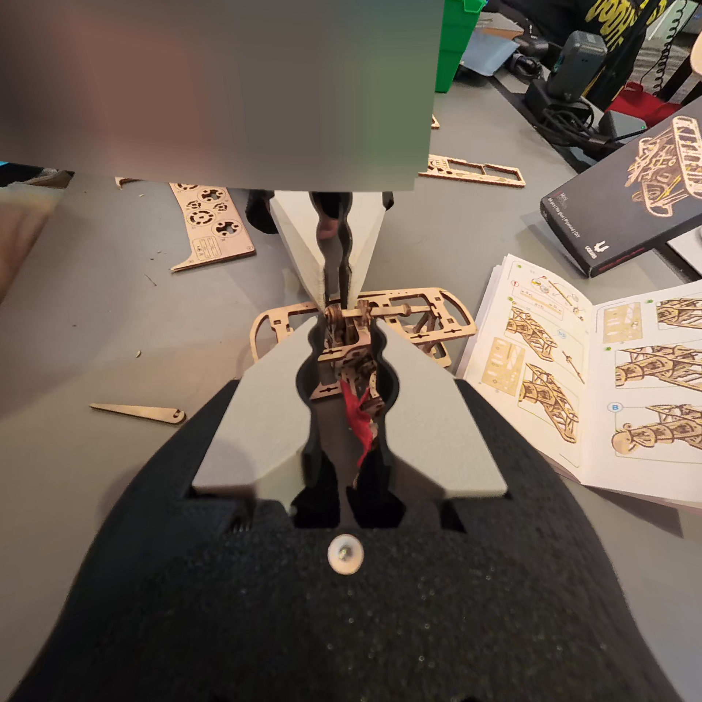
please estimate depth for the surface at 457,390
[inches]
Answer:
Around 4 inches.
I want to know how far the loose wooden pick near 140,412 is from the camera. [inches]
Answer:
Around 7 inches.
Given the surface at 132,261 and the surface at 137,629, return the one farther from the camera.
Answer:
The surface at 132,261.
Depth ordering question: the black box near 626,190 in front of the surface at 230,376 relative to the camera?
Answer:
No.
